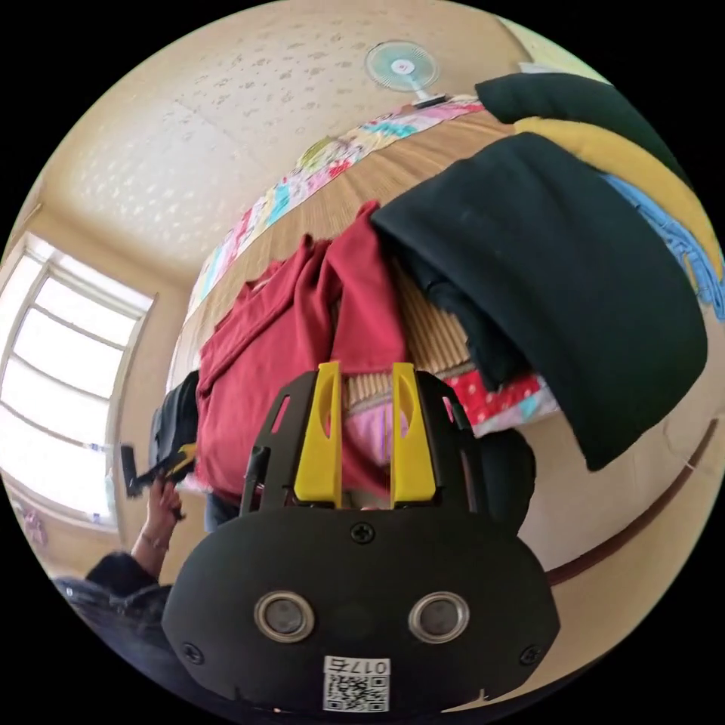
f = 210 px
how much further is pixel (180, 303) than pixel (241, 222) from the cam
Use cm.
roughly 37.5 centimeters
Depth to pixel (194, 243), please. Use cm.
roughly 130.3 centimeters
Relative to the camera, is pixel (351, 213) nearer than pixel (286, 463)? True or false?
false
Estimate the camera's range to pixel (276, 258). Use cm.
roughly 56.3 centimeters
what is distance of pixel (371, 328) to the camera
Use cm.
roughly 27.5 centimeters
